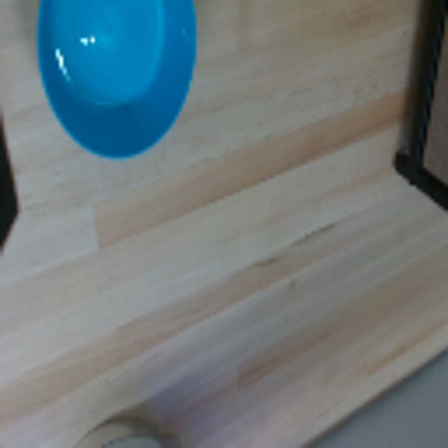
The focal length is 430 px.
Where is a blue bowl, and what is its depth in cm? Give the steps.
Position in the image: (117, 75)
Opposite edges: (43, 78), (190, 78)
Size in the image = 190 − 43 = 147 px
Real size ≈ 11.2 cm
Depth = focal length × real size ÷ size in the image = 430 × 11.2 ÷ 147 = 32.8 cm
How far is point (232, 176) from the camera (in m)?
0.451
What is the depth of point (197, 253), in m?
0.461
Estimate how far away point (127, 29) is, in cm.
35.2
